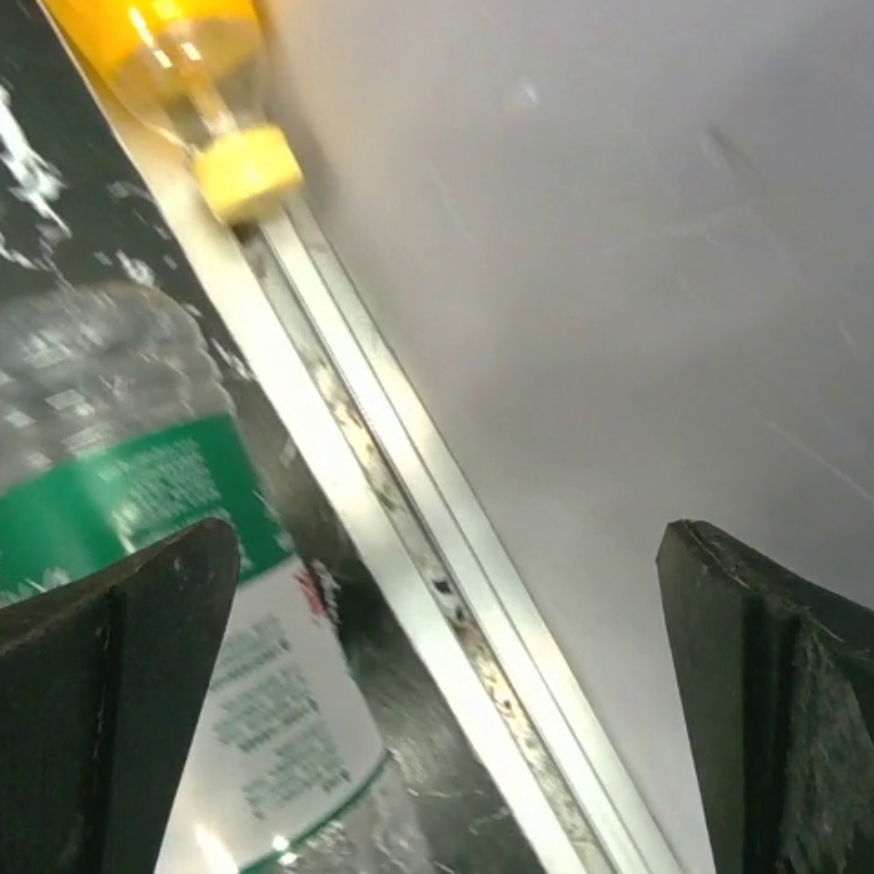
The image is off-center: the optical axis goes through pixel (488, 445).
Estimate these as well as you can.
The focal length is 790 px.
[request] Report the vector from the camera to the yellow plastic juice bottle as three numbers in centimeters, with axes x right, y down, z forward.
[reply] [-8.9, -10.9, 21.6]
